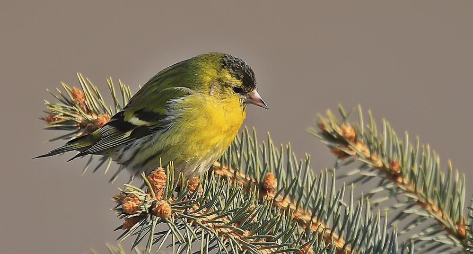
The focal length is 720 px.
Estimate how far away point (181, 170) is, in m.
0.371
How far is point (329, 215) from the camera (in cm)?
29.1
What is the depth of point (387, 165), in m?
0.320
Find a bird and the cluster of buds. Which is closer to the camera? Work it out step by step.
Bird: pixel (177, 117), depth ≈ 38.6 cm
Cluster of buds: pixel (79, 114), depth ≈ 34.6 cm
Depths: 34.6 < 38.6
Answer: cluster of buds
